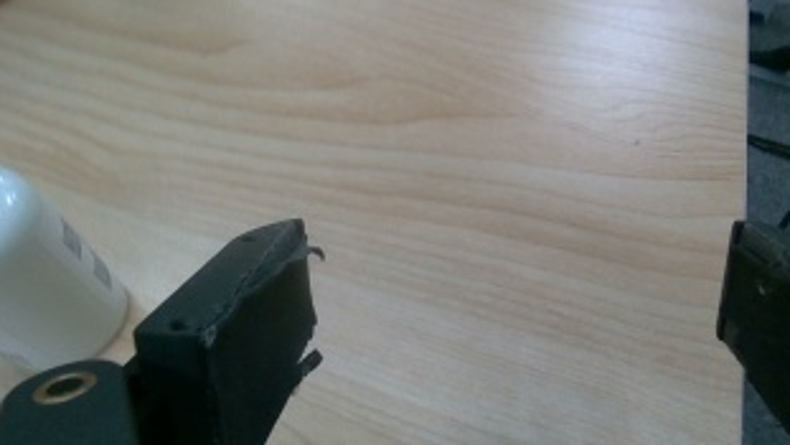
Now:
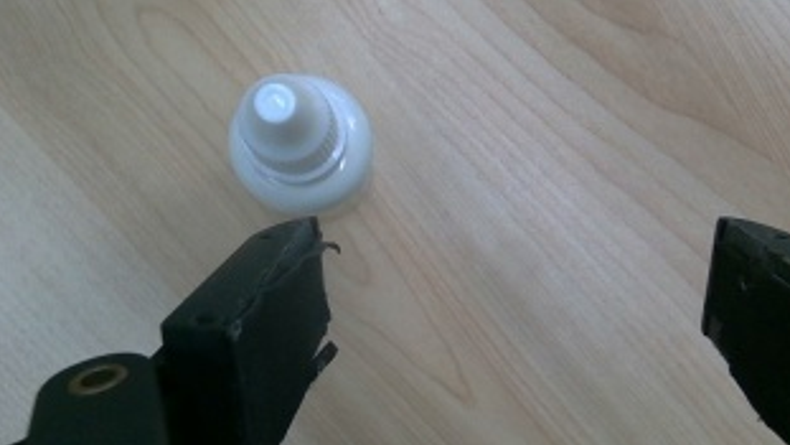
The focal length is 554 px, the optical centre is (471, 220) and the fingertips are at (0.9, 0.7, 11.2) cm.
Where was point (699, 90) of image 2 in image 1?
[419, 98]
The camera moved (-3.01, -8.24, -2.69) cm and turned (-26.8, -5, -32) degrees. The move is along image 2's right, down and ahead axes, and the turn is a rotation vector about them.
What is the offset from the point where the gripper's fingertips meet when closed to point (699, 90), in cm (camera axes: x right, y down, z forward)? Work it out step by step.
Match in image 1: (419, 98)
Lens distortion: small
Without the rotation = (419, 98) rotated by (26.8, 5, 32) degrees = (635, -214)
Parallax in y = -214 - 90 = -304 px
Pixels from centre = -214 - 220 = -434 px
Depth = (focal length * move down - pixels from centre * move ahead) / parallax = (554 * (-8.24) - (-434) * (-2.69)) / (-304) = (-4564.96 - 1167.46) / (-304) = -5732.42 / (-304) = 18.9 cm
Right of the camera = (x - centre x) * depth / focal length = (699 - 471) * 18.9 / 554 = 7.8 cm
Down from the camera = (y - centre y) * depth / focal length = (90 - 220) * 18.9 / 554 = -4.4 cm
From the fingertips = (right, down, depth) - fingertips = (7.8, -4.4, 18.9) - (0.9, 0.7, 11.2) = (6.9, -5.1, 7.7) cm
Would the fingertips close on that exact spot? no
